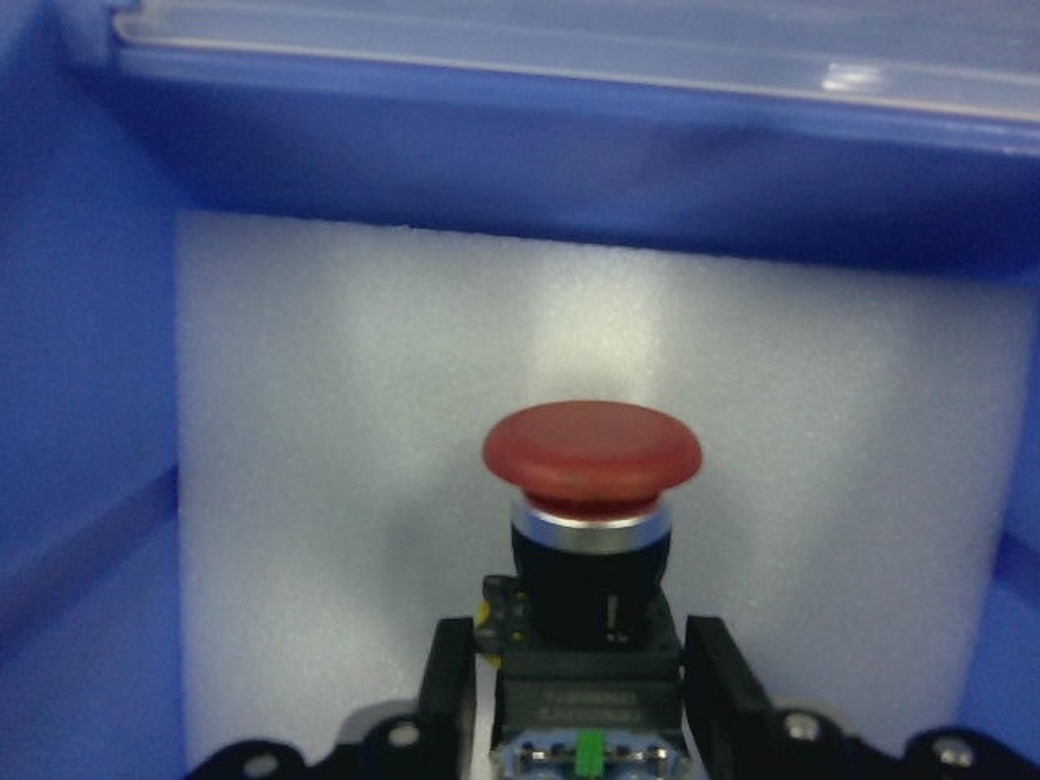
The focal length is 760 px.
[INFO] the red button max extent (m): 0.04
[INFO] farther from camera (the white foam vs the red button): white foam
